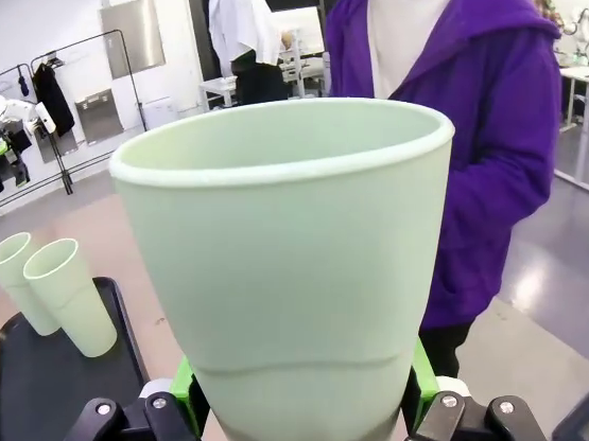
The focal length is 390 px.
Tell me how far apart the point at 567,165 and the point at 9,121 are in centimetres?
357.3

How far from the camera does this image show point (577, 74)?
204.8 centimetres

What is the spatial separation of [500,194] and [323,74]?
2.878 m

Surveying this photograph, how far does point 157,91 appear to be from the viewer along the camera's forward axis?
149.87 inches

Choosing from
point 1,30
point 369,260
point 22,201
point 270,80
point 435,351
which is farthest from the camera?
point 22,201

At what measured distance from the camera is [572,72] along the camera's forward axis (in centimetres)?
209.8

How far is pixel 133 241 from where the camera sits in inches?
29.87

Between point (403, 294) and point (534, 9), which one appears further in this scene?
point (534, 9)

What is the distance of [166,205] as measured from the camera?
62 mm

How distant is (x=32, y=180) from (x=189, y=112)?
189.0cm

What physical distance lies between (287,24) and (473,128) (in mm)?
2775

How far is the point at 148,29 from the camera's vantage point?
352.5 centimetres

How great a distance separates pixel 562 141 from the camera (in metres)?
3.129

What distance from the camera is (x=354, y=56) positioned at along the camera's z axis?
0.628 meters

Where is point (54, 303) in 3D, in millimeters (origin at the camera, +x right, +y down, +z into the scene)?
(-306, 102, 417)

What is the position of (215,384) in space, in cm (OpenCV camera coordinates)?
(-2.0, 4.2, 9.1)

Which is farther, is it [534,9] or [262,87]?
[262,87]

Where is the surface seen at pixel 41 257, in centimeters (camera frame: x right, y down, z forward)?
(-34.9, 4.6, 45.2)

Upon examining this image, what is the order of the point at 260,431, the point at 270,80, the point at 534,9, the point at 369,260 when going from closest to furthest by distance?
1. the point at 369,260
2. the point at 260,431
3. the point at 534,9
4. the point at 270,80

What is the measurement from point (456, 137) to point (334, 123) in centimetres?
46.7

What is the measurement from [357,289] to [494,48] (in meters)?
0.514

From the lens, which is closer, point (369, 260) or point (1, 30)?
point (369, 260)

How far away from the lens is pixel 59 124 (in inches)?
125.56
